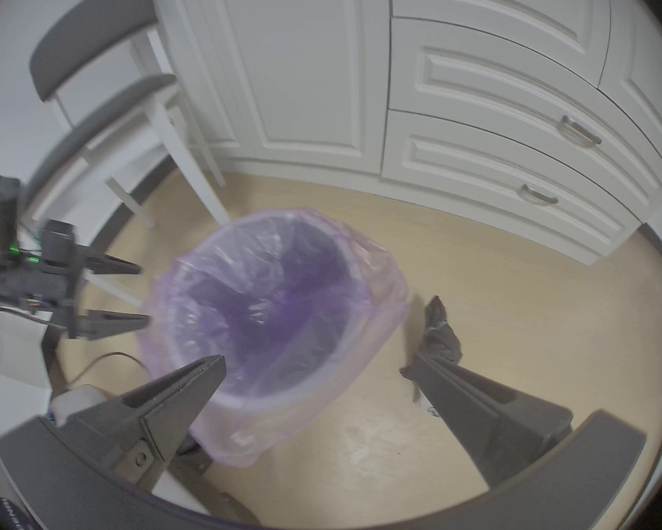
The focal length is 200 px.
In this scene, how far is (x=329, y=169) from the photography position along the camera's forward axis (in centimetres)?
56.0

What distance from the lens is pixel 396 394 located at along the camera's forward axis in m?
0.343

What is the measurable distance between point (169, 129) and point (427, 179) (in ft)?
1.772

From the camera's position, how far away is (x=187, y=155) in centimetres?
24.9

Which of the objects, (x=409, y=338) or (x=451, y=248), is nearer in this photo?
(x=409, y=338)

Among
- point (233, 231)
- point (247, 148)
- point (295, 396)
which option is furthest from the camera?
point (247, 148)

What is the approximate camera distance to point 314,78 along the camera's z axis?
13.03 inches

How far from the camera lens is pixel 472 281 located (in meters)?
0.438

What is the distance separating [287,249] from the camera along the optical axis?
10.78 inches

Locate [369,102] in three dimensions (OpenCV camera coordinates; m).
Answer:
(0.086, -0.334, 0.348)

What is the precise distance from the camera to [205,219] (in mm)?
597

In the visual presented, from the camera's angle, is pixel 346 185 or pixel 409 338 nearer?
pixel 409 338

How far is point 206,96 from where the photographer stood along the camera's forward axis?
0.413 m

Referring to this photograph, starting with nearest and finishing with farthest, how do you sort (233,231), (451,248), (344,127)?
(233,231)
(344,127)
(451,248)

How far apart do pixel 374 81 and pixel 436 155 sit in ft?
0.674

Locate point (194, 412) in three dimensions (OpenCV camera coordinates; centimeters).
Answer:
(-5.2, 5.8, 5.9)

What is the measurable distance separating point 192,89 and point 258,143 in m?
0.276

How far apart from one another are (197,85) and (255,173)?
0.359 meters

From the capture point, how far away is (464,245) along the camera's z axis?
1.594 ft

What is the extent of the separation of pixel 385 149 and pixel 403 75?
0.176 meters

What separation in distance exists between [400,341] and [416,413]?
14.6 cm

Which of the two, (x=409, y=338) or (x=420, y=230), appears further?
(x=420, y=230)

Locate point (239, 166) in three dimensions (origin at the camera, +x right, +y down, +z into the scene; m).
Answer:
(-0.340, -0.369, 0.668)
